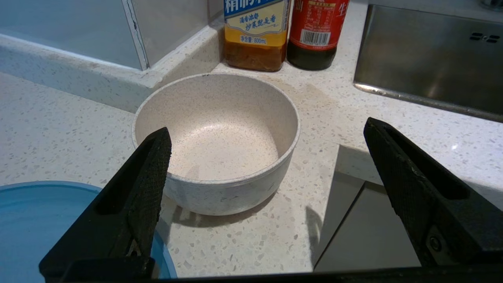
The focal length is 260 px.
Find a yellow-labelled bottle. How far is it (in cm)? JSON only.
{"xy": [255, 35], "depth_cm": 30.3}
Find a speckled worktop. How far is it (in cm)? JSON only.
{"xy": [59, 133], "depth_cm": 25.7}
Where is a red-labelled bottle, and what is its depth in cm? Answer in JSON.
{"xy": [316, 35], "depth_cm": 30.1}
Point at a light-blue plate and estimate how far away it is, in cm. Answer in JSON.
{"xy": [35, 220], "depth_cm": 18.3}
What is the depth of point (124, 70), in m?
0.257
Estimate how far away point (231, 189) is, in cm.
16.0
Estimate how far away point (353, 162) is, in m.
0.252
